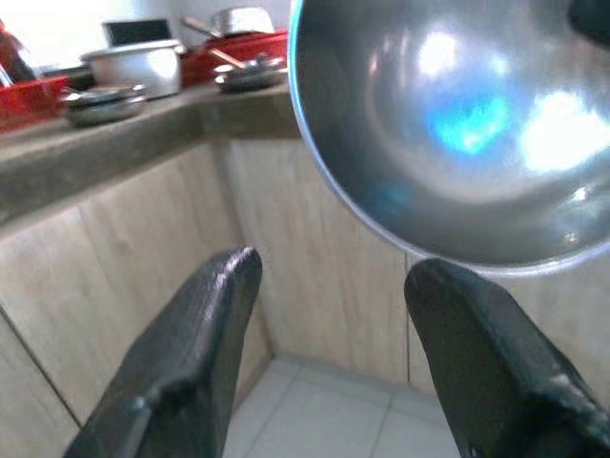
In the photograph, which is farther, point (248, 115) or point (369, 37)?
point (248, 115)

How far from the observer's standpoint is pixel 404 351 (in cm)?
96.0

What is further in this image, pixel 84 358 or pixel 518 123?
pixel 84 358

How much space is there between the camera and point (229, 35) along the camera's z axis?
3.557 feet

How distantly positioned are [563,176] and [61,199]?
663 mm

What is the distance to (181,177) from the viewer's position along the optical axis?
79.9 centimetres

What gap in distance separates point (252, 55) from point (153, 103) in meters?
0.340

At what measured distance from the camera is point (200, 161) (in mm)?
835

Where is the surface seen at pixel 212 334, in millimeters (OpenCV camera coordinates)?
(-15, 17, 64)

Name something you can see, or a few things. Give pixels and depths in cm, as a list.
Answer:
- bowl (457, 124): 17.4 cm

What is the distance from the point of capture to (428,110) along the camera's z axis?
17.5 centimetres

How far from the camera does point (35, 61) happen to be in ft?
3.272

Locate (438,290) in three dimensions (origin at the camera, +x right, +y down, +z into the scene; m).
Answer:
(0.030, 0.014, 0.086)

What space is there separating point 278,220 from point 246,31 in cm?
55.4

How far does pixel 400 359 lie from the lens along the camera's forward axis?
38.67 inches

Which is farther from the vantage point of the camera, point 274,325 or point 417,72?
point 274,325

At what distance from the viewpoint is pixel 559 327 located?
2.357 feet

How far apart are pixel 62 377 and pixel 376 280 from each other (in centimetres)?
63.3
